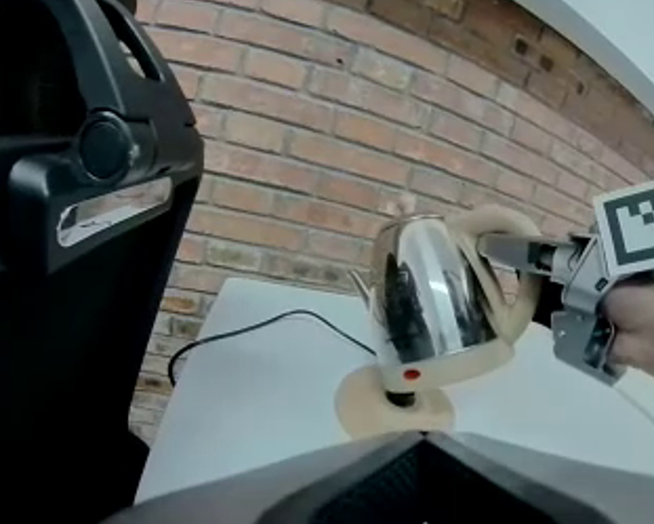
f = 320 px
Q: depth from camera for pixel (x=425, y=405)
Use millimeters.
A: 374mm
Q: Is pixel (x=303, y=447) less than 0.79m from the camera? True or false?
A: true
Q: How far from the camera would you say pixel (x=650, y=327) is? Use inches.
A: 6in
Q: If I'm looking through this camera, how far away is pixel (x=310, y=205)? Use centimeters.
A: 63cm
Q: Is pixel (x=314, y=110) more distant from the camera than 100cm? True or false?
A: false
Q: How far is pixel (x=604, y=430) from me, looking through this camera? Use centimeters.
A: 36cm
